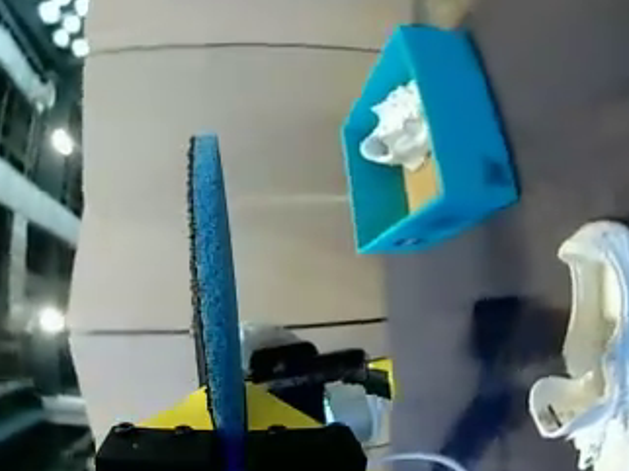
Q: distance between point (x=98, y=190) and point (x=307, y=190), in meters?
About 1.068 meters apart.

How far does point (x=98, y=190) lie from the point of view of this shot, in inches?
About 72.8 inches from the camera.

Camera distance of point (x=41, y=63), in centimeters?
Its depth is about 483.0 centimeters.

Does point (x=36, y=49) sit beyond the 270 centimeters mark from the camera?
Yep

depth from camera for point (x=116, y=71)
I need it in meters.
The camera is 1.814 meters from point (x=116, y=71).

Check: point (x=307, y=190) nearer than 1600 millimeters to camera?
Nope

